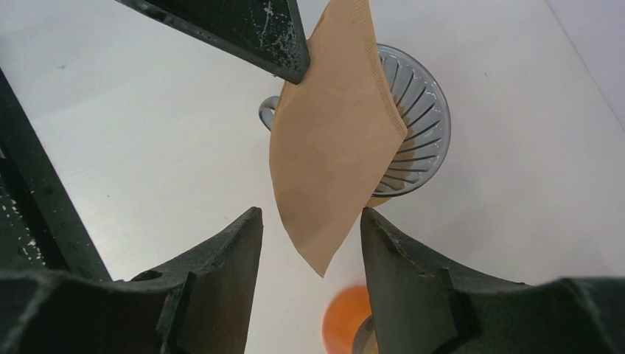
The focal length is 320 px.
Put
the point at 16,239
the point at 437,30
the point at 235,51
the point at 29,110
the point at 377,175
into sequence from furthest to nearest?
1. the point at 437,30
2. the point at 29,110
3. the point at 16,239
4. the point at 377,175
5. the point at 235,51

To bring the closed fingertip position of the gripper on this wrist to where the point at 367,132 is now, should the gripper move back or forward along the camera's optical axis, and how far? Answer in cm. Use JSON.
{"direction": "forward", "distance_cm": 3.2}

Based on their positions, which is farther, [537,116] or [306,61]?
[537,116]

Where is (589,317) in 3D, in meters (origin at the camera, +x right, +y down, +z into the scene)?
(0.027, 0.014, 0.031)

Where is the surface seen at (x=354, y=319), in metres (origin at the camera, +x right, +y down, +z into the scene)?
(0.042, 0.152, 0.339)

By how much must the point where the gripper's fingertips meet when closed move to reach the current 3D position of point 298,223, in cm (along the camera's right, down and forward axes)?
(-0.7, 0.7, 1.7)

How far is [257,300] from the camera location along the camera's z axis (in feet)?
1.09

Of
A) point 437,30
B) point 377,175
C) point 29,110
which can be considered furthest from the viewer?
point 437,30

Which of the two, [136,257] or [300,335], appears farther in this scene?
[300,335]

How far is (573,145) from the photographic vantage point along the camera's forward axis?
1.513 feet

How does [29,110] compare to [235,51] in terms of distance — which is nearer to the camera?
[235,51]

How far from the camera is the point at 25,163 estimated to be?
313mm

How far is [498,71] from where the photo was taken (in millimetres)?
453

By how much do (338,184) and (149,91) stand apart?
0.888 ft

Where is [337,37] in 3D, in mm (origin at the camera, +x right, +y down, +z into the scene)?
(10, -63, 143)

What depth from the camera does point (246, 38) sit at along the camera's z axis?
4.66 inches

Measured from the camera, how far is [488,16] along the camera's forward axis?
1.525 ft

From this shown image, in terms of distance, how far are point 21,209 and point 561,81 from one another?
0.70 metres

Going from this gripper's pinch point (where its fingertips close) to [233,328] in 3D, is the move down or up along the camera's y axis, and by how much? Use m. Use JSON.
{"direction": "down", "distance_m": 0.028}

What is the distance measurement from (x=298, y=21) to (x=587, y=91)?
0.56 metres

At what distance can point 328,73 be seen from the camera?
14.7cm

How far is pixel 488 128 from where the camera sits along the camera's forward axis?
0.43 metres

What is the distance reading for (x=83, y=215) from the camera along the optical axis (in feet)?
1.02

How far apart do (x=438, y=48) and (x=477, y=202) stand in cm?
21.6

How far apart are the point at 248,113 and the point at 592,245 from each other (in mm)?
500

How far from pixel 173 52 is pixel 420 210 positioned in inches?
13.51

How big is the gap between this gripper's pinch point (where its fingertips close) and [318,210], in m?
0.03
